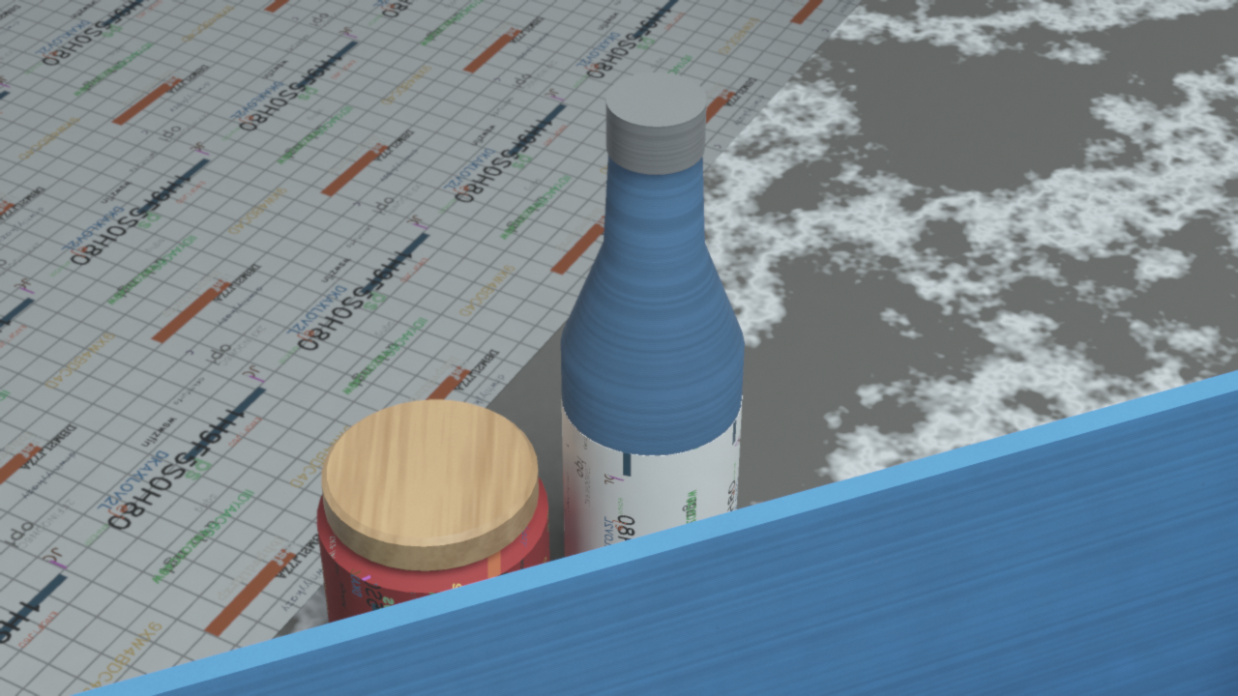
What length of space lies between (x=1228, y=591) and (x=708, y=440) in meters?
0.172

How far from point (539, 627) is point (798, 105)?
598mm

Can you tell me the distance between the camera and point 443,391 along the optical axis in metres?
2.151

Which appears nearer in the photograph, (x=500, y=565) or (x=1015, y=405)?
(x=500, y=565)

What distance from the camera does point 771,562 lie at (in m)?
0.509

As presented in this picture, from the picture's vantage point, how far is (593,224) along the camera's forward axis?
237.7 cm

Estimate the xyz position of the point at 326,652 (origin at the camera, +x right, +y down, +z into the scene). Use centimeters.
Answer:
(-6.6, 6.8, 47.0)

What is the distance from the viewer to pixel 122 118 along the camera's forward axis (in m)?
2.547

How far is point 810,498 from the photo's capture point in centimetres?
50.6

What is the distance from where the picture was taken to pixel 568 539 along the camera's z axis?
28.57 inches

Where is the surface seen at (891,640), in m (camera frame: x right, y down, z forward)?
(0.071, 0.076, 0.546)

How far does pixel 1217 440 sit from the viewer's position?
1.796 ft

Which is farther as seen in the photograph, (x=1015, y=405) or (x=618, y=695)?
(x=1015, y=405)

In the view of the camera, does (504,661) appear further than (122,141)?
No

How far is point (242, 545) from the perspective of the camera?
197.5 centimetres

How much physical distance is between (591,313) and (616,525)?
0.079 meters

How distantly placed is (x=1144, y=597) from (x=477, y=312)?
5.588ft
